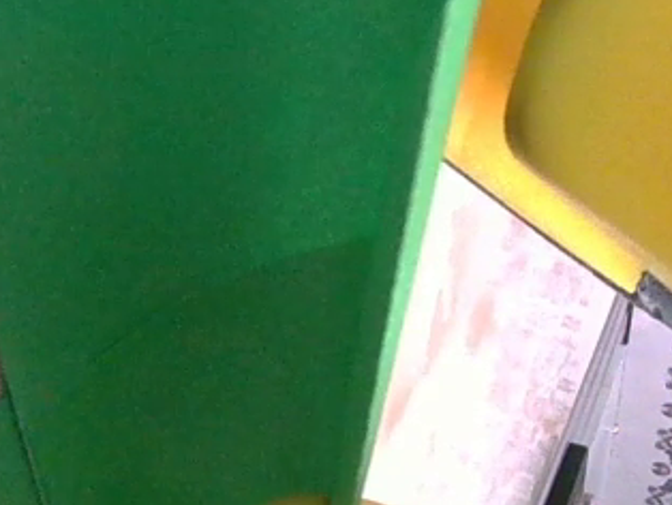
Point <65, 63> has a depth from the camera of 6.7cm.
Of point <399, 480> and point <18, 67>, the one nearer the lens is point <18, 67>.
Point <172, 234> has a depth from the camera of 8.0cm.
